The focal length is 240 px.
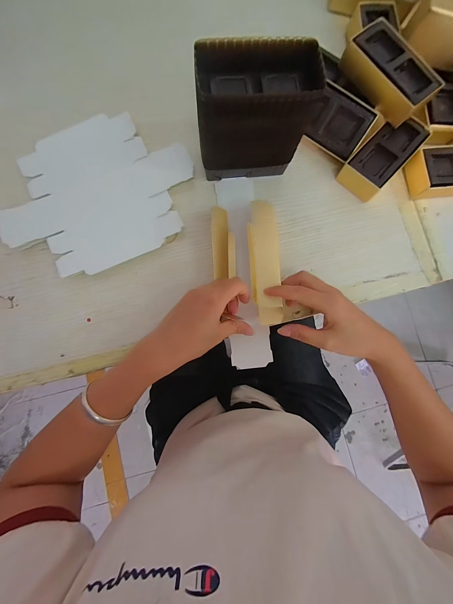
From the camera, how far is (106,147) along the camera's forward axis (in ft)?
1.00

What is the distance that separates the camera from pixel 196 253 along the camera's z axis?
12.37 inches

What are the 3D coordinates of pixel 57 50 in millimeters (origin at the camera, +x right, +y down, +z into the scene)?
(-325, -484, 455)

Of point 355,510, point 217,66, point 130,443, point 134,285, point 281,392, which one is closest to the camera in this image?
point 355,510

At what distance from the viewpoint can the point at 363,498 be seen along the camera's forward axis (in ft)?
0.64

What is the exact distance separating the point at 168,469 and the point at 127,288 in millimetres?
210

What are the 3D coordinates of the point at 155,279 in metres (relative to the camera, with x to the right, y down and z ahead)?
(-0.093, -0.029, 0.310)

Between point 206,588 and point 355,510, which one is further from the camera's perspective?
point 355,510

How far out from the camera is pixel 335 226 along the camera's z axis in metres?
0.33

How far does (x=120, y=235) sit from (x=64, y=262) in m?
0.07

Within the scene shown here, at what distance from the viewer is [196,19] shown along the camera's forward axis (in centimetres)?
50.9

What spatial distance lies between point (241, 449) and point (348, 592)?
0.13 metres

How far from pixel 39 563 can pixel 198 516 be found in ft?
0.36

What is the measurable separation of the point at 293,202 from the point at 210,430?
1.067 ft

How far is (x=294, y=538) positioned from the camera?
167mm

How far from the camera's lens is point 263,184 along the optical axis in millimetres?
324

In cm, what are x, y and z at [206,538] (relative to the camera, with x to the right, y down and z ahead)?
(-1.5, 17.1, 17.1)

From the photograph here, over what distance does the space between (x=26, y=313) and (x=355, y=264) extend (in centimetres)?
43.3

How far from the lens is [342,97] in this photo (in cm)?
28.6

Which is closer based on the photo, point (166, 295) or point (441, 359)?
point (166, 295)

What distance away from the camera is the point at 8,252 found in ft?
1.00

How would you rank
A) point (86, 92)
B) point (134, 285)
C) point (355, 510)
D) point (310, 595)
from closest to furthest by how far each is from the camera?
point (310, 595) → point (355, 510) → point (134, 285) → point (86, 92)

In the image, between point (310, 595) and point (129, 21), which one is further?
point (129, 21)
